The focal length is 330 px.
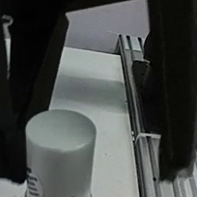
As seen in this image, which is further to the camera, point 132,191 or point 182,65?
point 132,191

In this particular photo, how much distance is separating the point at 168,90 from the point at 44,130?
0.027 metres

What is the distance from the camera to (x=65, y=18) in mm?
134

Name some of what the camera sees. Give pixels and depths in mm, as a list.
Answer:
- white cap (60, 169): 66 mm

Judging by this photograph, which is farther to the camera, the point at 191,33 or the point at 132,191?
the point at 132,191

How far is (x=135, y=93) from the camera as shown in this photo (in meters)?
0.625

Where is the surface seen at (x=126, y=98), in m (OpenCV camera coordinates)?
(0.052, -0.001, 0.628)

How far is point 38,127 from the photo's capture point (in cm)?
6.9

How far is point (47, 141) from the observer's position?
0.066 meters

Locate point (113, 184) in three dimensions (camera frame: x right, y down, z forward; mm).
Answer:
(23, 124, 469)

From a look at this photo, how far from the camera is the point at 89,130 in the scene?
69mm

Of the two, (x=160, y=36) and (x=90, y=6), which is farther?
(x=90, y=6)

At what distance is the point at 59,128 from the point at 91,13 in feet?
2.195

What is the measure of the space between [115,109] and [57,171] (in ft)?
1.745

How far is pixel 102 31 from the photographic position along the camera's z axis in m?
0.740

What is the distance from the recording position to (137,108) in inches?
23.38

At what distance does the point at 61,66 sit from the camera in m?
0.664

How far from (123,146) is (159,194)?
10.6 cm
